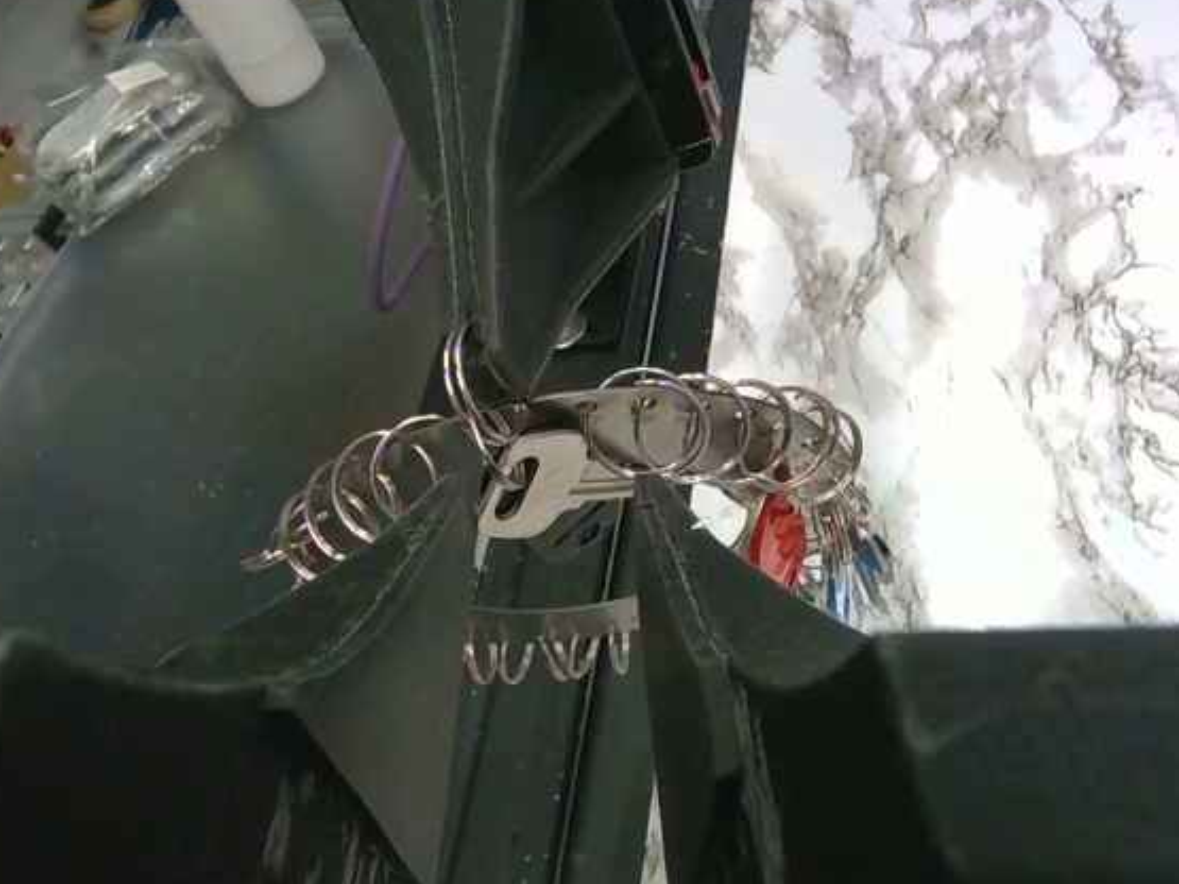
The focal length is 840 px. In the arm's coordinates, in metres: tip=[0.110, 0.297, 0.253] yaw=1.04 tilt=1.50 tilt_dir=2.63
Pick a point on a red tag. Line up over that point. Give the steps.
Red tag: at (776, 549)
Where the gripper would land: (708, 770)
Offset right in the picture ≈ 0.038 m
Offset up in the picture ≈ 0.008 m
Picture right, in the arm's axes = (cos(yaw), sin(yaw)) = (cos(1.04), sin(1.04)) = (0.506, 0.862)
Picture up, in the arm's axes = (-sin(yaw), cos(yaw)) = (-0.862, 0.506)
Move = offset right · picture right + offset up · picture up = 0.038 · (0.506, 0.862) + 0.008 · (-0.862, 0.506) = (0.012, 0.037) m
Goal = tip + move = (0.110, 0.297) + (0.012, 0.037) = (0.122, 0.334) m
Distance to move = √(0.012² + 0.037²) = 0.039 m
Lined up already (within 0.02 m)? 0.039 ≥ 0.02, so no
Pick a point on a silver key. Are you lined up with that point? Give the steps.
Silver key: at (568, 479)
Where the gripper would land: (708, 770)
Offset right in the picture ≈ 0.000 m
Offset up in the picture ≈ 0.010 m
Picture right, in the arm's axes = (cos(yaw), sin(yaw)) = (cos(1.04), sin(1.04)) = (0.506, 0.862)
Picture up, in the arm's axes = (-sin(yaw), cos(yaw)) = (-0.862, 0.506)
Move = offset right · picture right + offset up · picture up = 0.000 · (0.506, 0.862) + 0.010 · (-0.862, 0.506) = (-0.009, 0.005) m
Goal = tip + move = (0.110, 0.297) + (-0.009, 0.005) = (0.101, 0.302) m
Distance to move = √((-0.009)² + 0.005²) = 0.010 m
Lined up (within 0.02 m)? 0.010 < 0.02, so yes
